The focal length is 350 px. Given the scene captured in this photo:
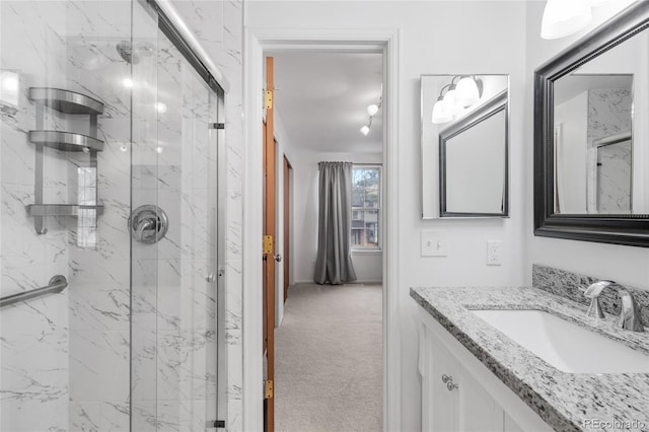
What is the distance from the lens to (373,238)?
6684 mm

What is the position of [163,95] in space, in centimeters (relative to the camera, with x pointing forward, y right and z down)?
(129, -59, -44)

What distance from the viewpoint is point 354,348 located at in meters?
3.18

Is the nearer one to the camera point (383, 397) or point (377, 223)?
point (383, 397)

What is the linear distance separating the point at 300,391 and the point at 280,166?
277cm

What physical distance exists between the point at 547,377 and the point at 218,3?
1.90 meters

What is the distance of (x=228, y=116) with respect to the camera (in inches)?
66.2

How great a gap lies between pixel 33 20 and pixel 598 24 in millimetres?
1789

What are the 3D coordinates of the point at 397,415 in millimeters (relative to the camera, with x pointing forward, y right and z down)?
(1693, 351, 966)

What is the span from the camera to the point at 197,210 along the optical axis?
1.55 meters

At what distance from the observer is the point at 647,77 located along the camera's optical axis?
3.40ft

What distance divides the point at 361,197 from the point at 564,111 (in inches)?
207

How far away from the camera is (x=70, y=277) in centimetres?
101

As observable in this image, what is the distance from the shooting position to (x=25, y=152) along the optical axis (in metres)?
0.91

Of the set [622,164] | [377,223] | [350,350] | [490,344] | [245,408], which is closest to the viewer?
[490,344]

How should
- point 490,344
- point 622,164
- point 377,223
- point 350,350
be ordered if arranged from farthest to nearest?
point 377,223 > point 350,350 > point 622,164 > point 490,344

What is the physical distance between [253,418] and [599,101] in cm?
196

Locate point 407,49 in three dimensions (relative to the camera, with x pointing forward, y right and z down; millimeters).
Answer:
(1688, 399, -806)

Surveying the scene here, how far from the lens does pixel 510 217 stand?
1708mm

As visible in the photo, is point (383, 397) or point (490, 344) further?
point (383, 397)

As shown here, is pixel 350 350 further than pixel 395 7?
Yes

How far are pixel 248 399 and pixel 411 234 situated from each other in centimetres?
112

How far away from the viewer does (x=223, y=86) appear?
1.63m
